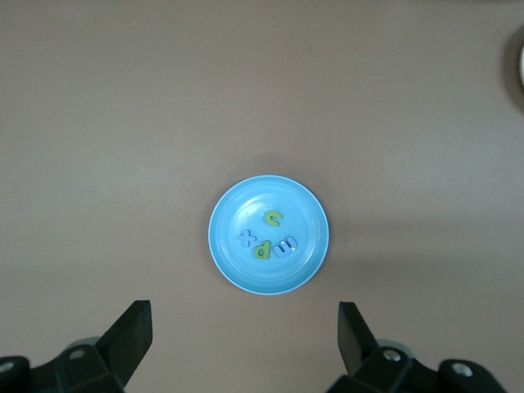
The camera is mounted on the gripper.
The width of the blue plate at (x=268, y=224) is 19.9cm.
